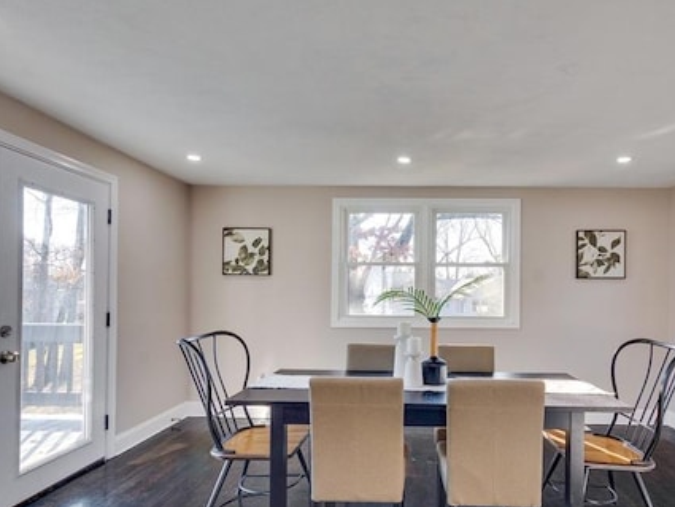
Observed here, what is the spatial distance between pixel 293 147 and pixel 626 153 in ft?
8.25

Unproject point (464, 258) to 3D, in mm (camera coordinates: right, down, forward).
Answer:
(1307, 52, 4435)

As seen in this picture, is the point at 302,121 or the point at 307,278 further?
the point at 307,278

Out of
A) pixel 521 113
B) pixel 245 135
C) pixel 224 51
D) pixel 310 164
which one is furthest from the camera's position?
pixel 310 164

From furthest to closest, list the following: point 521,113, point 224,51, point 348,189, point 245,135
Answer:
1. point 348,189
2. point 245,135
3. point 521,113
4. point 224,51

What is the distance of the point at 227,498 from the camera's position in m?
2.89

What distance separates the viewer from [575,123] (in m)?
2.69

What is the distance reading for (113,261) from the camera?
12.2 feet

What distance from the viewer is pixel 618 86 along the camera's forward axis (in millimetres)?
2204

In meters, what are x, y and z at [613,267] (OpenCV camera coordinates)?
(2.77, 0.14, 4.14)

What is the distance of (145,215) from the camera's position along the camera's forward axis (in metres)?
4.14

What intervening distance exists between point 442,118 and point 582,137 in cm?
104

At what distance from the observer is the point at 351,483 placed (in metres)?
1.92

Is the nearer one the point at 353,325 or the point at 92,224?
the point at 92,224

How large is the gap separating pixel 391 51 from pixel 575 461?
2.07 meters

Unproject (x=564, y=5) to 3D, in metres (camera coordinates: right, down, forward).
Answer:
(0.85, -0.92, 1.63)

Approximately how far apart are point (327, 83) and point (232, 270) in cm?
275

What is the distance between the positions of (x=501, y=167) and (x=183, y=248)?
3.13m

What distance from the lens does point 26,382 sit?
116 inches

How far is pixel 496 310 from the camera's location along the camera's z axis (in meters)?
4.32

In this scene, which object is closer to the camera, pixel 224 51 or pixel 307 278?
pixel 224 51

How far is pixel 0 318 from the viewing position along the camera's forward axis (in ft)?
9.04

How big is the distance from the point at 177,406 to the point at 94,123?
2.67 m
